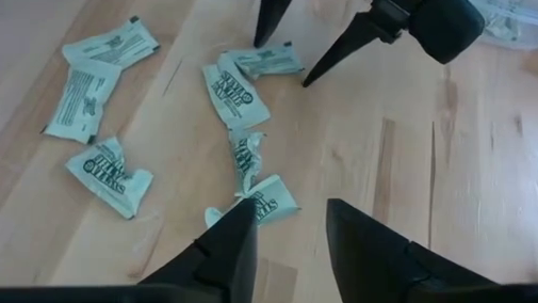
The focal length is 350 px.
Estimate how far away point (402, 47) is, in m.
0.319
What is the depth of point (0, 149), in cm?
20.9
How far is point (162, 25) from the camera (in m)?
0.274
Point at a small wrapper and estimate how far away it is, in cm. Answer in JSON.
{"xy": [241, 108], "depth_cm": 25.2}
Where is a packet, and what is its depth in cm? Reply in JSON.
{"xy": [96, 165], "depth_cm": 20.8}
